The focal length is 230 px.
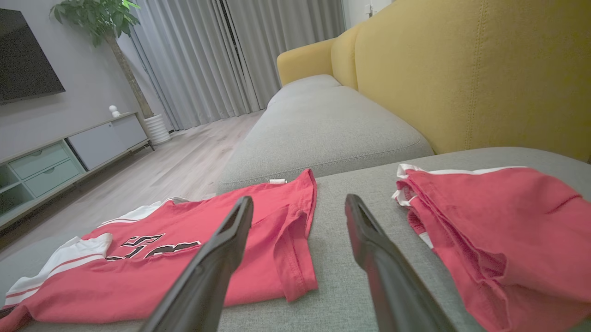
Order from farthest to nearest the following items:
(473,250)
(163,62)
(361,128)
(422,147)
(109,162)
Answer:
(163,62), (109,162), (361,128), (422,147), (473,250)

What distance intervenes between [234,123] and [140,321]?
10.179 feet

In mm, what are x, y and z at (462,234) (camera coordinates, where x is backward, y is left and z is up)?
(-150, -112, -34)

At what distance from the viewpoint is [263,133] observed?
768mm

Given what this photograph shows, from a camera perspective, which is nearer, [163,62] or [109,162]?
[109,162]

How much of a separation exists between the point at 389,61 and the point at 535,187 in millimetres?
726

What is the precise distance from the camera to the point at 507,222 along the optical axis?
162 mm

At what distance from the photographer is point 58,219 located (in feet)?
5.142

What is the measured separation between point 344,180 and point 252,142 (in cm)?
44.2

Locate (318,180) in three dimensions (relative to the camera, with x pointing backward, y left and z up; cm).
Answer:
(-38.8, -3.8, 0.5)

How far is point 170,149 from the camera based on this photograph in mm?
2665

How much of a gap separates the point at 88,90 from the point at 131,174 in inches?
47.80

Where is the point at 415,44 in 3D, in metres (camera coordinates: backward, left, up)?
(-0.569, -0.305, 0.357)

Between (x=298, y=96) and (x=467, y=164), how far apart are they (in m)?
1.167

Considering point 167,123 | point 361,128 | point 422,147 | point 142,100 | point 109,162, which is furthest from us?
point 167,123

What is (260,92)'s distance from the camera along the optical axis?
11.384ft

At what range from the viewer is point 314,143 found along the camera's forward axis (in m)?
0.581

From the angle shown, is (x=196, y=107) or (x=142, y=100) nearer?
(x=142, y=100)

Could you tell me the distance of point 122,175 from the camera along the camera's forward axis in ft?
7.030

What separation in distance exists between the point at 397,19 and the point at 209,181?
1.283 m

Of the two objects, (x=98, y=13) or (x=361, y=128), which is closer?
(x=361, y=128)

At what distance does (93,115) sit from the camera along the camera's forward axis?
2.411m

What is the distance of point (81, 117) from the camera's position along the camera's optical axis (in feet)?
7.459
